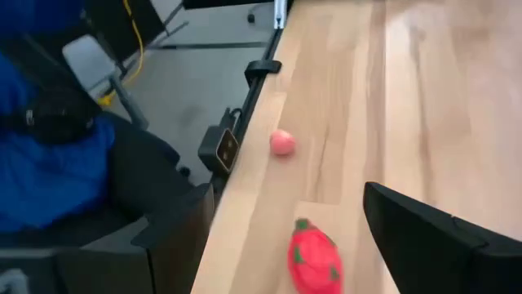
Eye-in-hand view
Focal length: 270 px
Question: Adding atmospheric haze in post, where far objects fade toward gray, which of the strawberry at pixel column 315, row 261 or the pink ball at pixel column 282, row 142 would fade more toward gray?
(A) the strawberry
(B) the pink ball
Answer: B

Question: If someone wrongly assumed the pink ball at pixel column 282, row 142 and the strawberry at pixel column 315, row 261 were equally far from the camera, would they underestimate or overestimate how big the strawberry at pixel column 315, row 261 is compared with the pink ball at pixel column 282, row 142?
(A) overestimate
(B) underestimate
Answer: A

